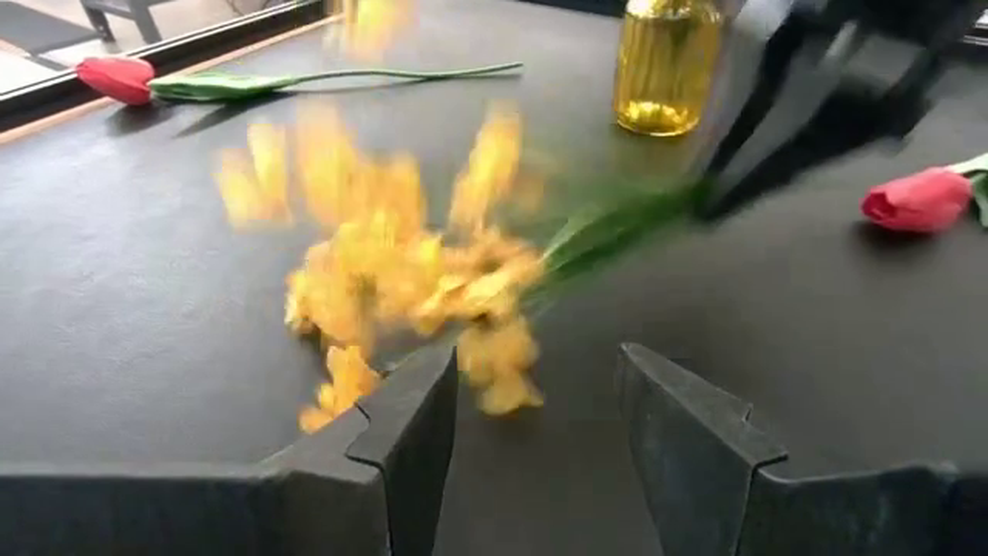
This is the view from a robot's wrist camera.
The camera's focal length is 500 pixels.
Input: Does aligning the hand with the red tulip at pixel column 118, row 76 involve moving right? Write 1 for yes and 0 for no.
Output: 0
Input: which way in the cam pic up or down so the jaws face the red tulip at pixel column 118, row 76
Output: up
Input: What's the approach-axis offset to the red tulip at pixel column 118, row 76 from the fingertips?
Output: around 11.8 inches
